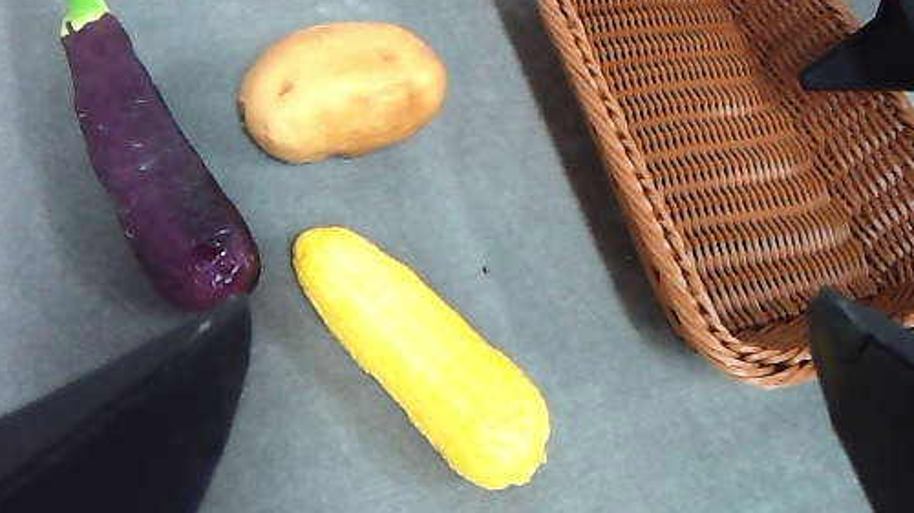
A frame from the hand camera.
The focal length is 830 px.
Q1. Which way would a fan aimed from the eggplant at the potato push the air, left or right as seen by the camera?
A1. Right.

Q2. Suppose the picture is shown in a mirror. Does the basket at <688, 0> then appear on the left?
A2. Yes.

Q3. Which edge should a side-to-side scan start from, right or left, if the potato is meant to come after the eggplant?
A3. Left.

